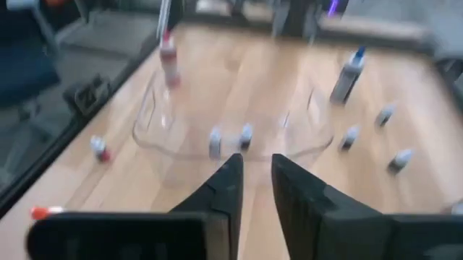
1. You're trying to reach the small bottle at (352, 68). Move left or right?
Right
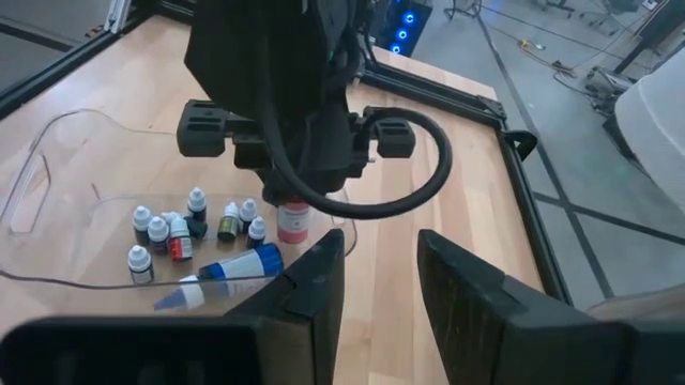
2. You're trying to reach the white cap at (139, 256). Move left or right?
Left
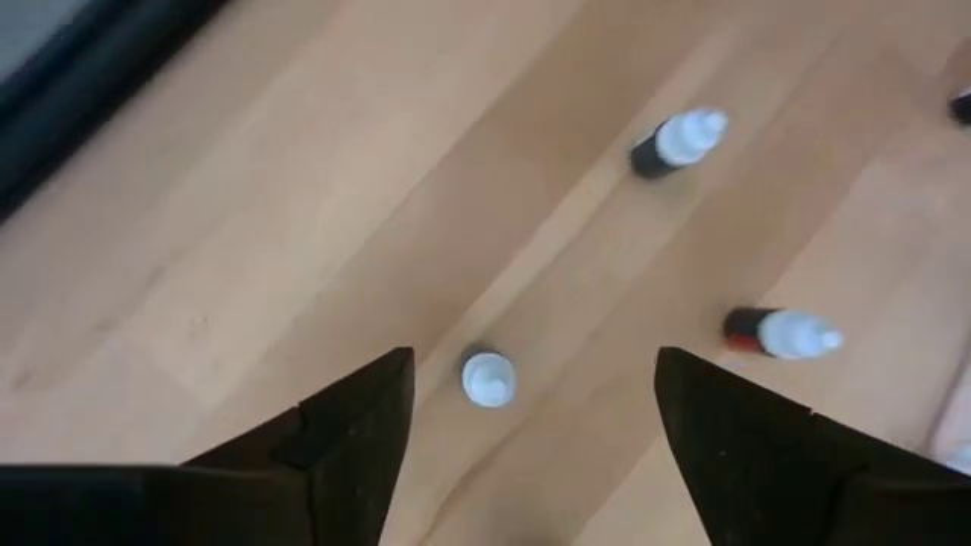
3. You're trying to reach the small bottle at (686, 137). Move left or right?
Right
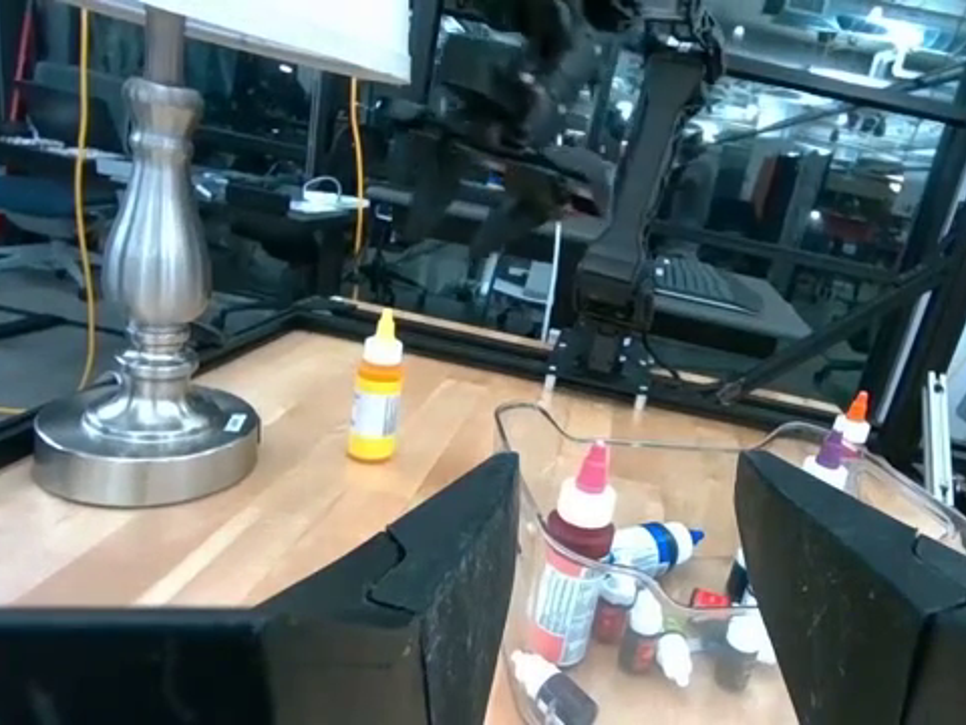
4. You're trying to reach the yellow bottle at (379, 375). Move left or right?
Left
